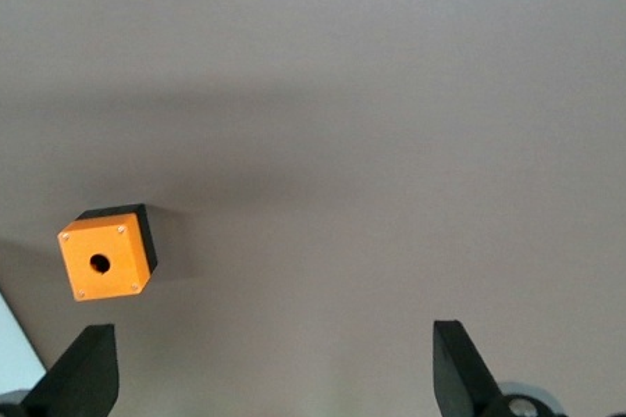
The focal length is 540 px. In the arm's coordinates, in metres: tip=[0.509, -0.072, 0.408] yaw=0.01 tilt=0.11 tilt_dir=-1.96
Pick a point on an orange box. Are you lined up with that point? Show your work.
Orange box: pixel (107, 249)
Spot straight below the gripper: (313, 104)
Offset right in the picture ≈ -0.210 m
Offset up in the picture ≈ -0.140 m
Picture right, in the arm's axes = (cos(yaw), sin(yaw)) = (cos(0.01), sin(0.01)) = (1.000, 0.010)
Picture up, in the arm's axes = (-sin(yaw), cos(yaw)) = (-0.010, 1.000)
Move = offset right × picture right + offset up × picture up = -0.210 × (1.000, 0.010) + (-0.140) × (-0.010, 1.000) = (-0.209, -0.142) m
New position = tip + move = (0.509, -0.072) + (-0.209, -0.142) = (0.300, -0.214) m
Distance to move = √((-0.209)² + (-0.142)²) = 0.253 m
Lined up (within 0.02 m)? 0.253 ≥ 0.02, so no
